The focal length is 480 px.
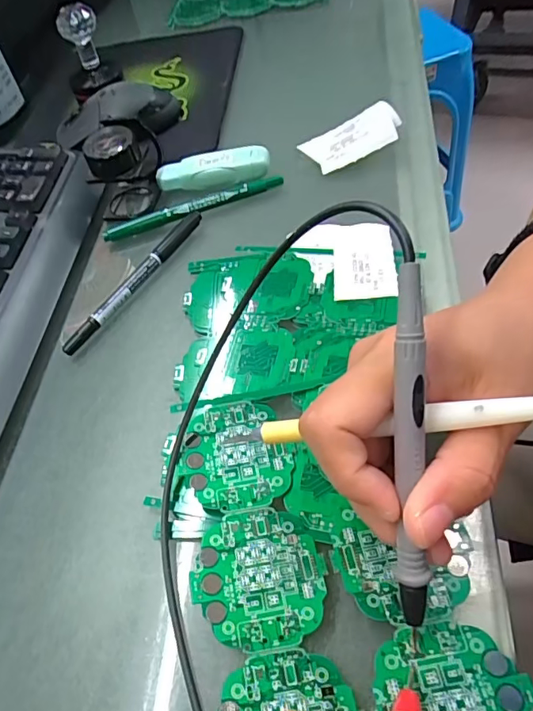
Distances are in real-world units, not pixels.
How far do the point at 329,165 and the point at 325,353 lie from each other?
18.7 centimetres

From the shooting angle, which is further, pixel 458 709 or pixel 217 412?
pixel 217 412

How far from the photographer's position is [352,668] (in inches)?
7.15

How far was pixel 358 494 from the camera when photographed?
166 mm

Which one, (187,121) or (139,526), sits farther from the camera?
(187,121)

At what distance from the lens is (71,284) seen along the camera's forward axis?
1.146 ft

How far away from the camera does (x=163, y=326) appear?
1.033 ft

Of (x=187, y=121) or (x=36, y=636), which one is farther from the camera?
(x=187, y=121)

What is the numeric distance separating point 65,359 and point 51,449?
0.218ft

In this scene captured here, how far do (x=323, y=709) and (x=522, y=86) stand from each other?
200.3cm

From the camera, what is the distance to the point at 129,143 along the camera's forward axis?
1.190 feet

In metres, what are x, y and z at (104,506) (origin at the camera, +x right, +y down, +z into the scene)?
(-0.084, 0.079, 0.238)

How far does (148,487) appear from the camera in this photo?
242mm

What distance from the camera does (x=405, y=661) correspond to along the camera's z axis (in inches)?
7.04

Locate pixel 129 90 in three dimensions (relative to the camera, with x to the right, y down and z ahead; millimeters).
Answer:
(-123, -231, 447)

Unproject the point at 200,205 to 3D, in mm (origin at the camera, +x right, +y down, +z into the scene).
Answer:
(-51, -110, 375)

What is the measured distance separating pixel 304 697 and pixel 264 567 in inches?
1.98

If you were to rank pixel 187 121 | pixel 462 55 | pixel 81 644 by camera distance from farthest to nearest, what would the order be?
pixel 462 55 > pixel 187 121 > pixel 81 644

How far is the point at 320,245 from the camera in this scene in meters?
0.330

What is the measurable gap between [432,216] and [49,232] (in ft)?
0.898

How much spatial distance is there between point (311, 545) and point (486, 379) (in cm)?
9.9

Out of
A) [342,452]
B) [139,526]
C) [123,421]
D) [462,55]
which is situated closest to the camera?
[342,452]

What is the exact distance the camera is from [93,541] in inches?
8.90
